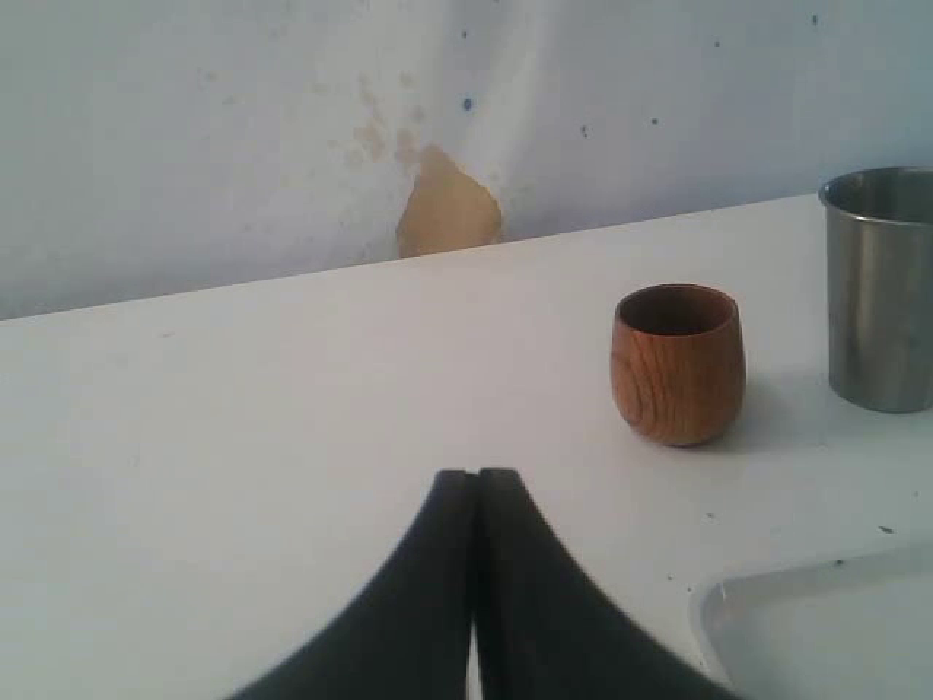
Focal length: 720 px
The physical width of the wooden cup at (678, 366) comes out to 7 cm.
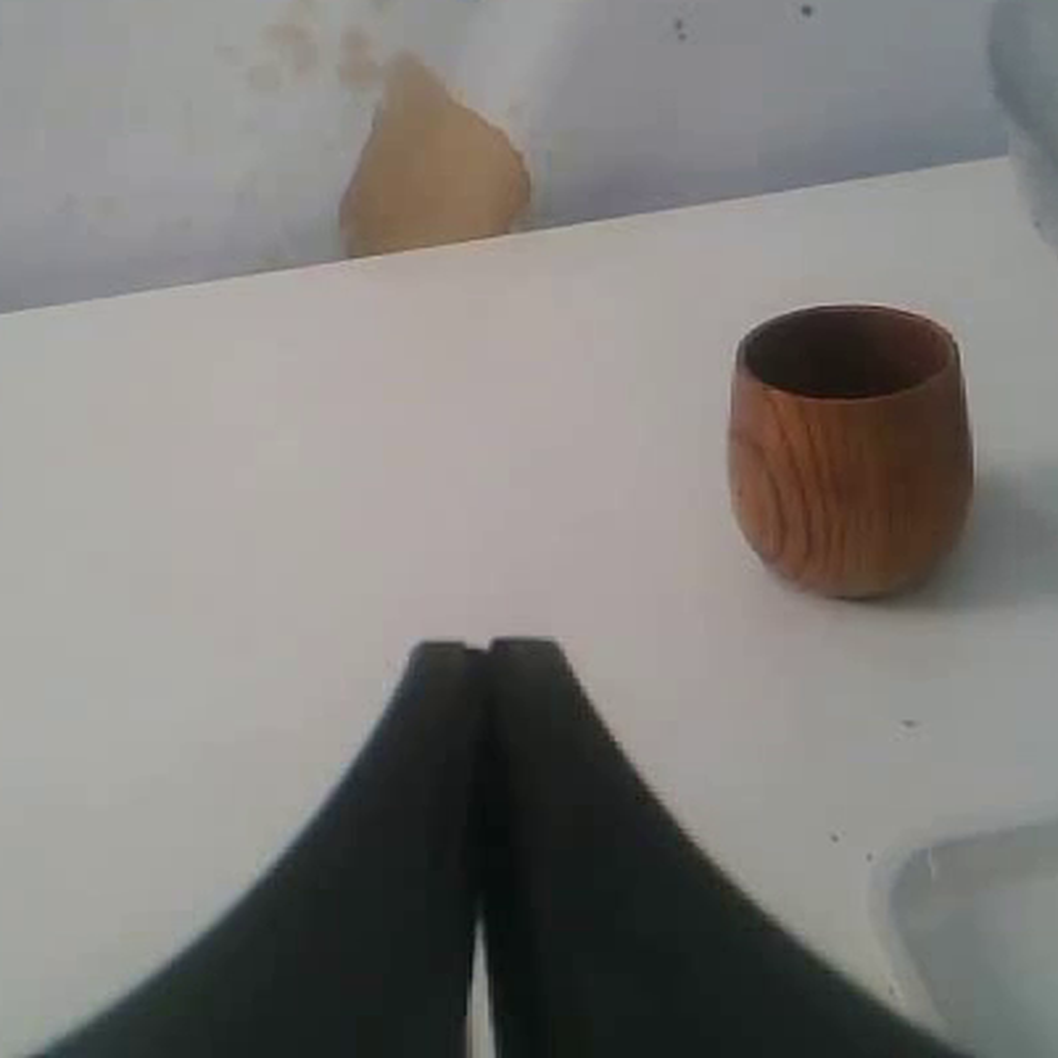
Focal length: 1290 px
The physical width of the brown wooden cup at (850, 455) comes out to 7 cm.
